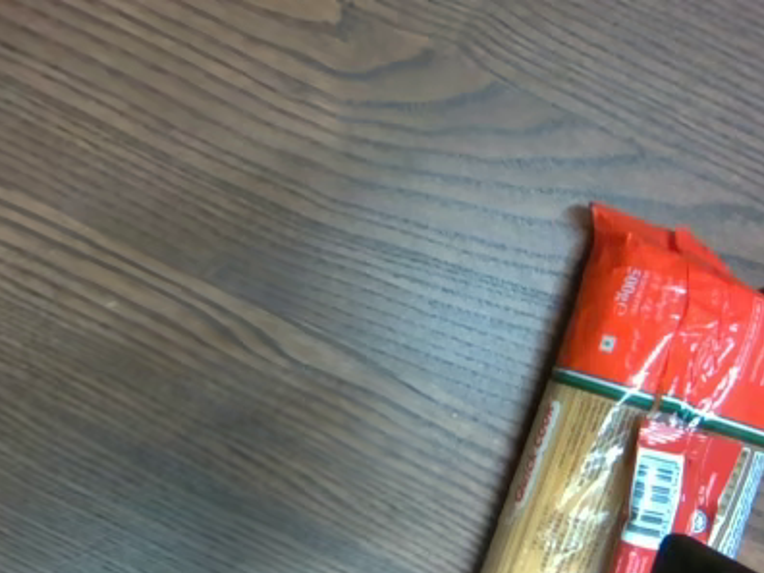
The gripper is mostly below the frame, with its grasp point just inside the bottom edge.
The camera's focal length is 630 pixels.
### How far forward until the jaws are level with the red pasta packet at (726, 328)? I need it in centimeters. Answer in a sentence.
To be level with the red pasta packet at (726, 328), the gripper must still advance 12.5 centimeters.

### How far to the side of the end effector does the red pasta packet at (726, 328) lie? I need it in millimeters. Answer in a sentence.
Laterally, the red pasta packet at (726, 328) lies away from the gripper tips by 144 millimeters right.

